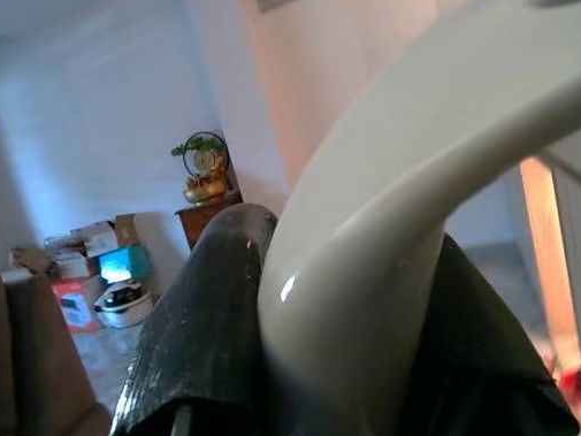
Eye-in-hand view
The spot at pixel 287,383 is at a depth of 6.0cm.
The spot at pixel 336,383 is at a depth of 5.8cm.
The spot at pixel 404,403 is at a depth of 6.5cm.
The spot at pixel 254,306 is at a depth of 6.5cm.
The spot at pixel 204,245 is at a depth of 7.5cm.
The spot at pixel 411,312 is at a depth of 5.8cm.
